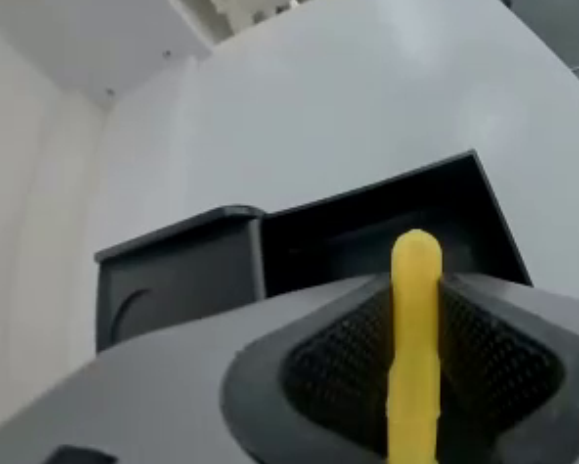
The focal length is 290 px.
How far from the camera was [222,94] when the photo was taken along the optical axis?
0.323 metres

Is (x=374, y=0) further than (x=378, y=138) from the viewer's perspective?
Yes

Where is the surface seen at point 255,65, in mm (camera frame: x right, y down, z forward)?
(-50, -181, 315)

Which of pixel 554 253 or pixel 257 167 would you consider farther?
pixel 257 167

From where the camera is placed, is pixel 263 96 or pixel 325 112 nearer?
pixel 325 112

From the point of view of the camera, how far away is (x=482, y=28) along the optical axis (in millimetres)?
182

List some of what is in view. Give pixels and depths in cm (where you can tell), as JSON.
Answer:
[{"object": "open black box", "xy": [310, 233], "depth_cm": 19.3}, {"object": "screwdriver", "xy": [413, 361]}]

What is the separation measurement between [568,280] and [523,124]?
11.3 centimetres

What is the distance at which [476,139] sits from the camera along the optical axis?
0.551 feet

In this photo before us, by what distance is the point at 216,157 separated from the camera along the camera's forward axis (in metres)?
0.292

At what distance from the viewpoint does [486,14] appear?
0.183 meters

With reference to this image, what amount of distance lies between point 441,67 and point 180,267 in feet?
0.780

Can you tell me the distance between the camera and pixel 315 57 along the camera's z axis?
0.892 feet

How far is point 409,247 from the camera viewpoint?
110 millimetres

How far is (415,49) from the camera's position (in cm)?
21.4

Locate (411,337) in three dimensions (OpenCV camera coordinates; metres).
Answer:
(0.045, 0.045, 0.115)

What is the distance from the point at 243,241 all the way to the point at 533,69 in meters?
0.243

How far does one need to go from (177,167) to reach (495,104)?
0.305 m
